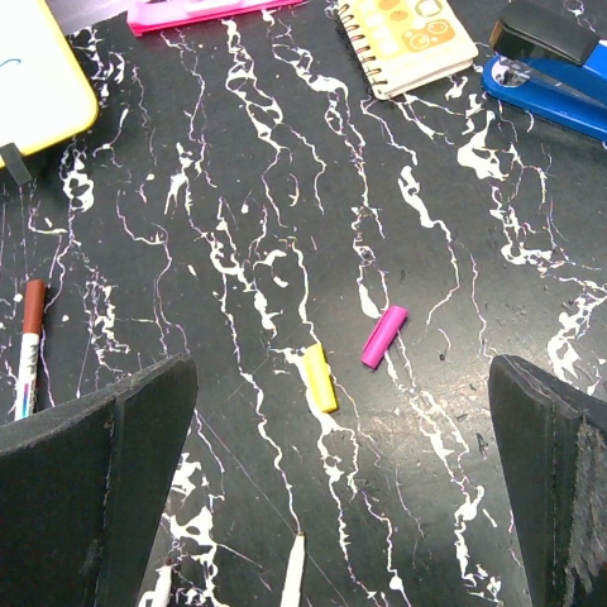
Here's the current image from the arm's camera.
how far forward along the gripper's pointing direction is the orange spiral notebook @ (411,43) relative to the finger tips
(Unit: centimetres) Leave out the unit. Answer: 31.5
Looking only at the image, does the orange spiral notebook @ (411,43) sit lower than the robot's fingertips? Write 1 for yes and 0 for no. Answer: 0
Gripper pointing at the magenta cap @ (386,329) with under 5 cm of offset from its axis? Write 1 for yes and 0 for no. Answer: 0
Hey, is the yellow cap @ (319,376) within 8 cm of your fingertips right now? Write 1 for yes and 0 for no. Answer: 0
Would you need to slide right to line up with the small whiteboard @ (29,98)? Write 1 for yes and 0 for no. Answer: 0
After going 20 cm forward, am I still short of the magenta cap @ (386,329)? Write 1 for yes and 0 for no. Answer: 0
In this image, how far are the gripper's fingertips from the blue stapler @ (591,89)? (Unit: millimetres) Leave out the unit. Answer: 271
